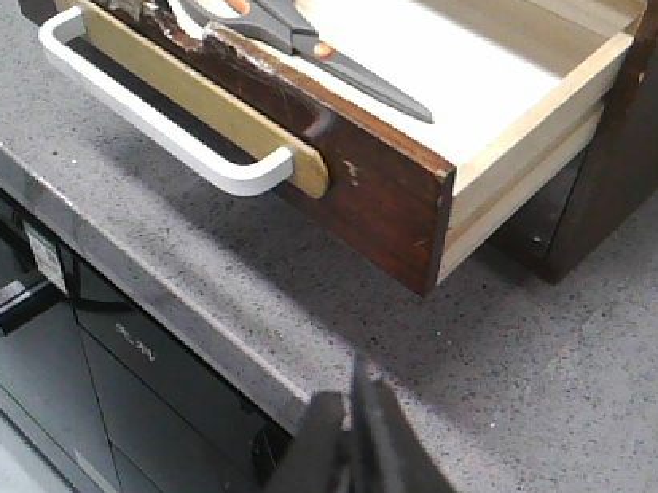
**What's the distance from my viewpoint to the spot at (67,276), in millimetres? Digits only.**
661

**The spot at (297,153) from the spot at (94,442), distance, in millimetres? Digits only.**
704

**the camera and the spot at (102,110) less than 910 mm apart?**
yes

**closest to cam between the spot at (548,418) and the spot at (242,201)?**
spot at (548,418)

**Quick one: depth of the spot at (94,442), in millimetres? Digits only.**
942

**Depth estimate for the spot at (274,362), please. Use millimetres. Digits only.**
453

